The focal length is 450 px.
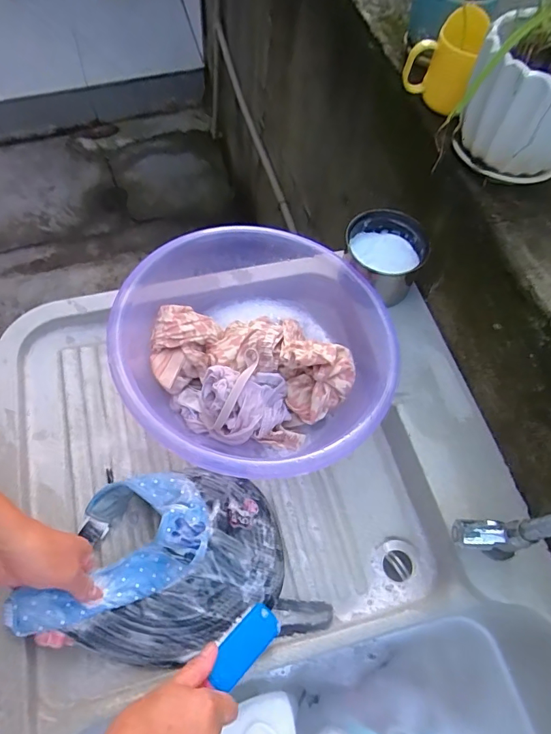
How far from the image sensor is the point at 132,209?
166.5 cm

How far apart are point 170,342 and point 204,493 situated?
189mm

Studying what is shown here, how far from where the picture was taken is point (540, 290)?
1.481 ft

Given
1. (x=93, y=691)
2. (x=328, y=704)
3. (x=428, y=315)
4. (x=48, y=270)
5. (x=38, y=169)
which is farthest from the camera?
(x=38, y=169)

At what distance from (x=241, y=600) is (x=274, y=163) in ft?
3.460

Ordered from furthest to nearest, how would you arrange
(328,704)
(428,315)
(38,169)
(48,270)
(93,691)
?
(38,169), (48,270), (428,315), (328,704), (93,691)

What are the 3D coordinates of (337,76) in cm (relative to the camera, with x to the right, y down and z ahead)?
(9.5, -45.0, 74.5)

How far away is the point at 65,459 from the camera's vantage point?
51.9 cm

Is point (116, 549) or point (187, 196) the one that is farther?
point (187, 196)

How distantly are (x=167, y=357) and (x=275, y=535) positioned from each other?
24.6cm

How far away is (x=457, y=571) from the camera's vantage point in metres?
0.467

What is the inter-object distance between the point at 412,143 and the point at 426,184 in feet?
0.181

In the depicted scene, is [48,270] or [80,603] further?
[48,270]

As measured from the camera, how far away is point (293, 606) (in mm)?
470

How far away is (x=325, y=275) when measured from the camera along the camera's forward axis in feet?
2.059

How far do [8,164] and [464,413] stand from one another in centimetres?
188.0

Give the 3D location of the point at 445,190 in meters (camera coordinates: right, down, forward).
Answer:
(0.197, -0.202, 0.547)

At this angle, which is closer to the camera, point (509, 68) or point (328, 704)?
point (509, 68)

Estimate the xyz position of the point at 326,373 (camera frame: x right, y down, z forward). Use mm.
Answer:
(57, 9, 504)

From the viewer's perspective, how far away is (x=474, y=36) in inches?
21.16

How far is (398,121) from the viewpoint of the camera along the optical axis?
0.632 metres

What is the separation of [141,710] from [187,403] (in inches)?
12.33

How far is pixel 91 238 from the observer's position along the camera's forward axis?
5.332ft
